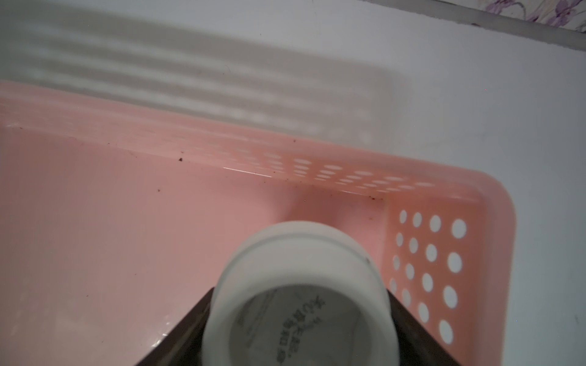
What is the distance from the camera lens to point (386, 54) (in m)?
0.178

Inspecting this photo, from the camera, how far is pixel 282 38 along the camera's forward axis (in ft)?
0.580

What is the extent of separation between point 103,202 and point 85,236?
0.088 feet

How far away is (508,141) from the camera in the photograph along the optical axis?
172 millimetres

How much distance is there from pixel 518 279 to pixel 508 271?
0.406 ft

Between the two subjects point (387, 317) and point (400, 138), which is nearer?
point (387, 317)

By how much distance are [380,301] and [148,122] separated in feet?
0.354

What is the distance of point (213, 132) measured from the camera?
8.3cm

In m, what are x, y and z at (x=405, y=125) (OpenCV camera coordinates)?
(0.094, -0.045, 0.173)

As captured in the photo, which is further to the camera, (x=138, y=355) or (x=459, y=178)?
(x=138, y=355)

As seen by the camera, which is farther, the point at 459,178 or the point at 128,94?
the point at 128,94

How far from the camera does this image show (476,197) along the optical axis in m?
0.088

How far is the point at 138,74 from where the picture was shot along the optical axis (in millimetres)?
170

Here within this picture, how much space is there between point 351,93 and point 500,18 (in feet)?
0.553

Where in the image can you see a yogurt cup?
(300,252)

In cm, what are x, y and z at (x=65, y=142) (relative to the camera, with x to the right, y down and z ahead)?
(-17.9, -2.9, 16.1)

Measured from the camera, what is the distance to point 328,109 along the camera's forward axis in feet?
0.565

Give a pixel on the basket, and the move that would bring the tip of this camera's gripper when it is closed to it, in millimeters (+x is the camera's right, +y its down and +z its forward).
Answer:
(482, 222), offset (81, -35, -7)

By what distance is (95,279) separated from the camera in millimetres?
157
